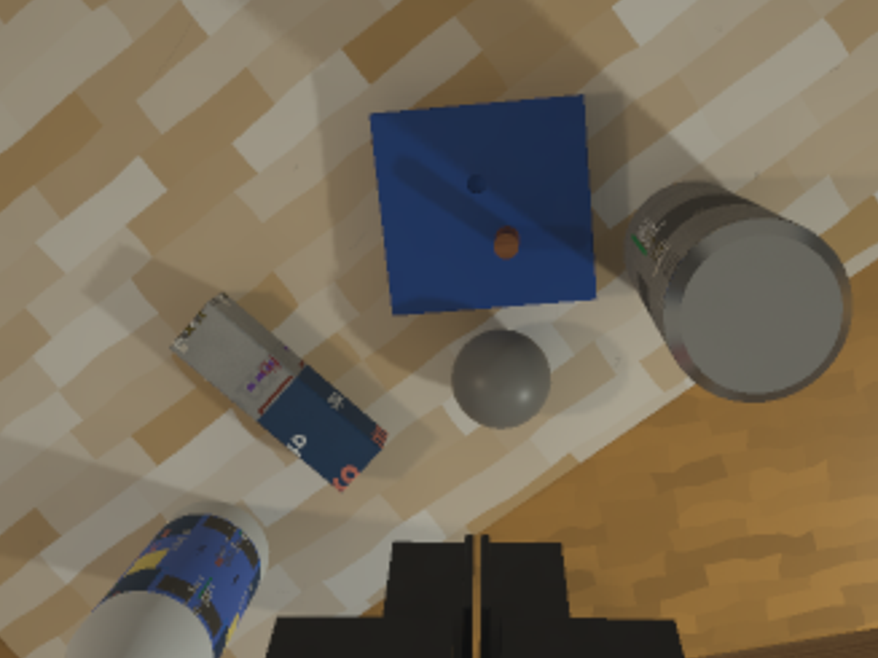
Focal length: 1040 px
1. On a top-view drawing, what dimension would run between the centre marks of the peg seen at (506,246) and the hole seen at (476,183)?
about 2.4 centimetres
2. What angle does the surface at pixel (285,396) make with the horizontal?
about 0 deg
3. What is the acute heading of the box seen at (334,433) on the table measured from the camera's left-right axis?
about 42 deg
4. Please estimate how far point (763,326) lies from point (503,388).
about 12.8 centimetres
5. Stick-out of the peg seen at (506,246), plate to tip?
about 2.4 centimetres
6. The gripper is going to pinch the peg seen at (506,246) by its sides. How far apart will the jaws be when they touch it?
about 0.9 centimetres
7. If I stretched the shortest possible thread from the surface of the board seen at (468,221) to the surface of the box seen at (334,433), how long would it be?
about 4.3 centimetres
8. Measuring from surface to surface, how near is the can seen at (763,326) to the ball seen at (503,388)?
about 4.4 centimetres
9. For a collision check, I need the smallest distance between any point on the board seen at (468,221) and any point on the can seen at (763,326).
about 1.2 centimetres
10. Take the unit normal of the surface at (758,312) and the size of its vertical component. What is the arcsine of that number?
about 90 deg
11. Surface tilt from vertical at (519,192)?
about 90 deg
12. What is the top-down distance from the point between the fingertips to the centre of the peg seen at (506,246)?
about 0.7 centimetres
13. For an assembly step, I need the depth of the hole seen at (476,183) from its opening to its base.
about 0.4 centimetres
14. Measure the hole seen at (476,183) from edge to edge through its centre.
about 0.7 centimetres
